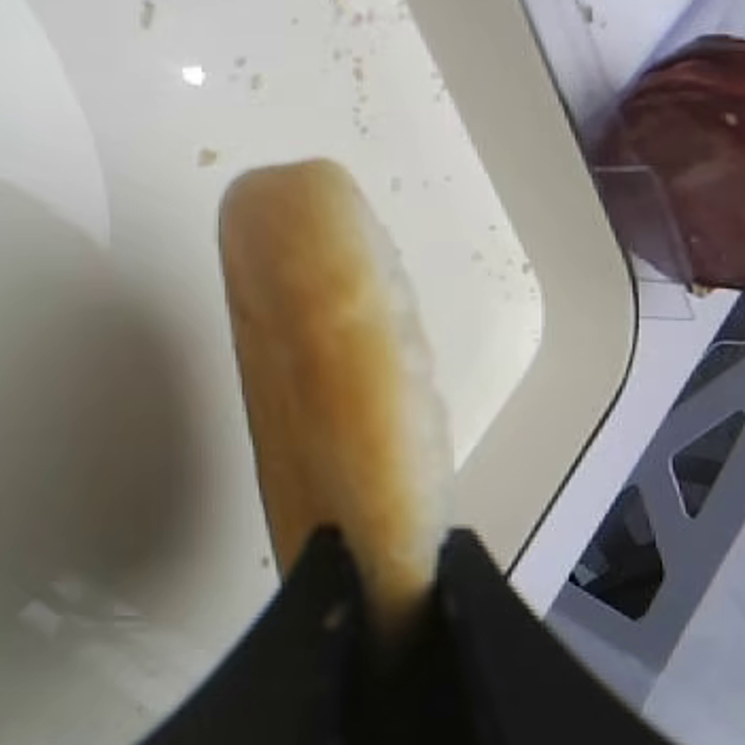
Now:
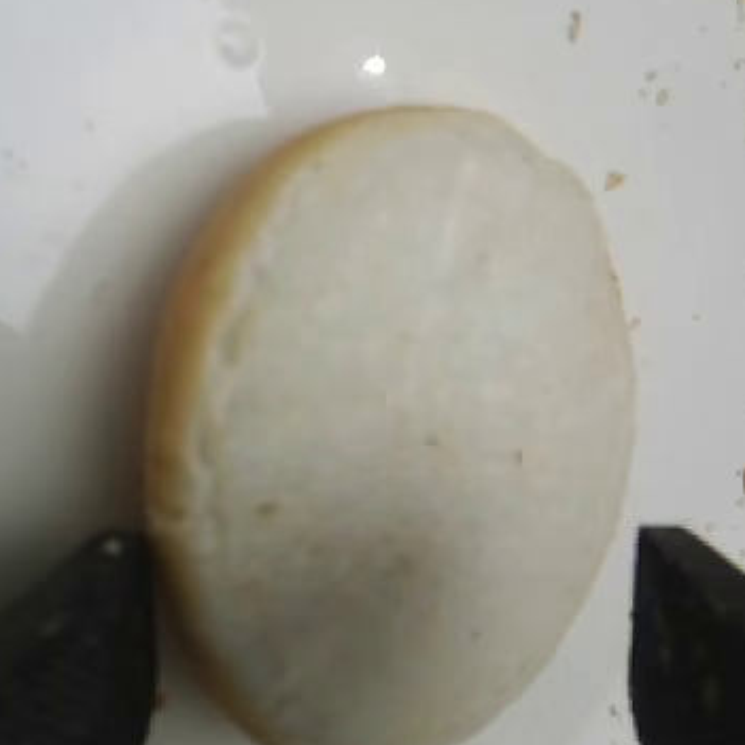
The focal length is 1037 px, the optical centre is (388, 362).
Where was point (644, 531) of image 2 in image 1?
on the gripper
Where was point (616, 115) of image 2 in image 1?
[206, 98]
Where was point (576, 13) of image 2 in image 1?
[149, 3]
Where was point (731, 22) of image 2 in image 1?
[326, 15]
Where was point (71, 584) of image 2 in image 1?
on the gripper
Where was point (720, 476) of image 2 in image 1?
hidden
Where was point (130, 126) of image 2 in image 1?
out of view
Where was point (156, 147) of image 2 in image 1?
out of view
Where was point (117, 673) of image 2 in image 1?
on the gripper
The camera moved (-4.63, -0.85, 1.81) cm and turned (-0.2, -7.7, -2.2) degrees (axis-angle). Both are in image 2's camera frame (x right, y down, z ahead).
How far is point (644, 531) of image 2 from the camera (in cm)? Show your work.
Same point in image 1: it moves with the camera, so can't triangulate
Depth by eye ≈ 12.0 cm
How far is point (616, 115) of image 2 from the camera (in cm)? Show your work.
Same point in image 1: (206, 98)
Lens distortion: small
With the camera's turn undone = (206, 98) rotated by (0.2, 7.7, 2.2) degrees = (357, 94)
Disparity in x = 357 − 616 = -259 px
Pixels from centre = 357 − 388 = -31 px
Depth = (focal length × move right − pixels from centre × move ahead) ÷ disparity = (1037 × (-4.63) − (-31) × 1.81) ÷ (-259) = (-4801.31 − (-56.11)) ÷ (-259) = -4745.2 ÷ (-259) = 18.3 cm
